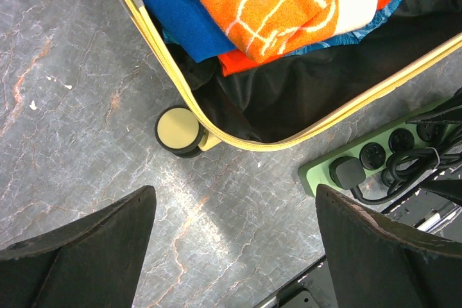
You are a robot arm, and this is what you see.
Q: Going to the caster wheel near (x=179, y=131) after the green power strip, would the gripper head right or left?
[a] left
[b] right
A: [a]
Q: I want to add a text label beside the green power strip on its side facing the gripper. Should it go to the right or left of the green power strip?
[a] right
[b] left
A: [b]
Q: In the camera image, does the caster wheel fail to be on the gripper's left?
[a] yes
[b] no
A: [b]
